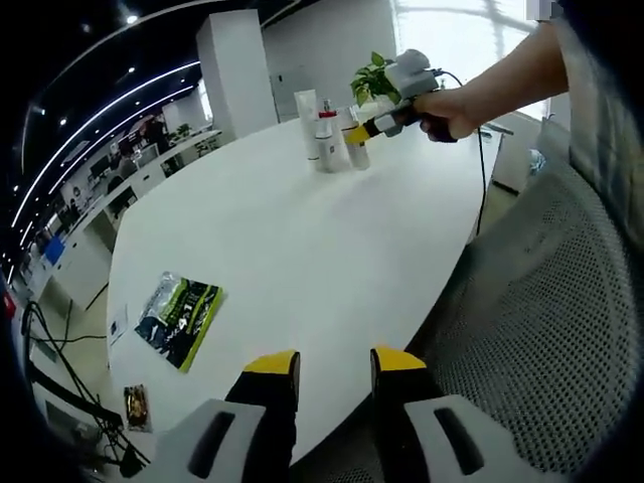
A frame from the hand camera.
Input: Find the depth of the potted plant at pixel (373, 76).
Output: 30.2 inches.
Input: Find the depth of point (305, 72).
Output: 90.0 inches.
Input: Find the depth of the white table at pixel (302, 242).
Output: 11.1 inches.
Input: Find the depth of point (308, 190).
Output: 15.1 inches.
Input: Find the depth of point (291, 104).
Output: 111.0 inches.
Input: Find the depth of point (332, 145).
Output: 15.4 inches.
